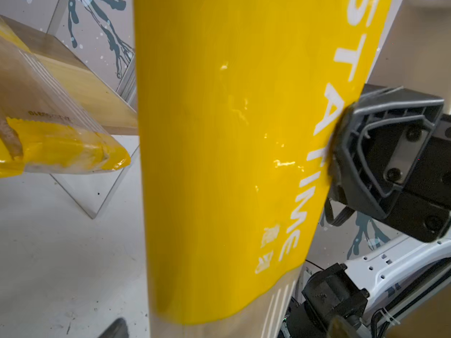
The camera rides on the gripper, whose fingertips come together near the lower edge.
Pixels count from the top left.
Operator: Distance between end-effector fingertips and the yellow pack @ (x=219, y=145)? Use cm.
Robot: about 6.9 cm
